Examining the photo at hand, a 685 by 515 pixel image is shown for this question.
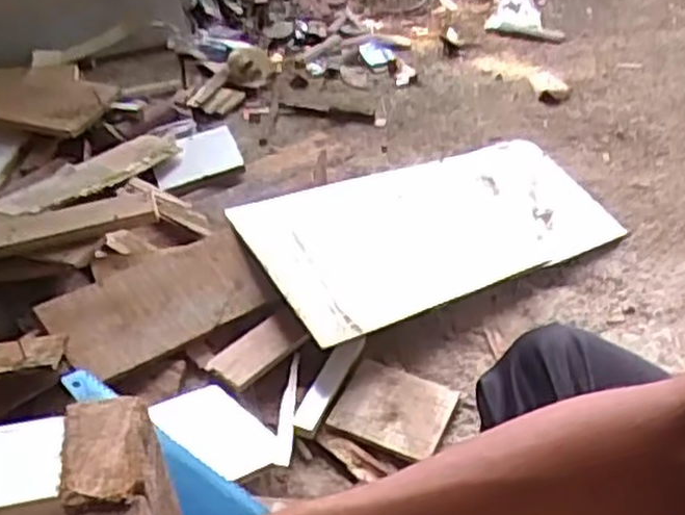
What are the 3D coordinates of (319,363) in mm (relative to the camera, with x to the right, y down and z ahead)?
(-27, 130, 959)

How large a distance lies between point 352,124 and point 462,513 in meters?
1.15

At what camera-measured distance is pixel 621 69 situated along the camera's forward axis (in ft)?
5.17

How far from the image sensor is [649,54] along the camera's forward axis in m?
1.61

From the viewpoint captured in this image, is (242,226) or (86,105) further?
(86,105)

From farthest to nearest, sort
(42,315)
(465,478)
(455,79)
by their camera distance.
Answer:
(455,79) > (42,315) > (465,478)

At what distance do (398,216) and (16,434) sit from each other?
997mm

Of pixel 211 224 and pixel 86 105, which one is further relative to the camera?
pixel 86 105

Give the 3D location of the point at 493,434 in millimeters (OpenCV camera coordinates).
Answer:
(78, 91, 397)

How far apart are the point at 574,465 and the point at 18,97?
1.24 meters

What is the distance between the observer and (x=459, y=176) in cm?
126.3

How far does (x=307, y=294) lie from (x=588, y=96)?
31.65 inches

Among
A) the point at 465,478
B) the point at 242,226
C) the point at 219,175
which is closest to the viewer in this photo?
the point at 465,478

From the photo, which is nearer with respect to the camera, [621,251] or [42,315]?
[42,315]

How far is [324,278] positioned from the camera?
41.40 inches

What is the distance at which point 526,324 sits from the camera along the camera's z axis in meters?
1.08

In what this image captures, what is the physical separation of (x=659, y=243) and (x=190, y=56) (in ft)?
3.08

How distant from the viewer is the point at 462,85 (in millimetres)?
1560

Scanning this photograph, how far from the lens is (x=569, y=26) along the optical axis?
1718 mm

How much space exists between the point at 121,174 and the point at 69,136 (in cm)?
15.7

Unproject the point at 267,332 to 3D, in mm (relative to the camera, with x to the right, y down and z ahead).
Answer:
(-92, 94, 987)

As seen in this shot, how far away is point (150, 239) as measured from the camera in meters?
1.09

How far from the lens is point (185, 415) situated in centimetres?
88.4
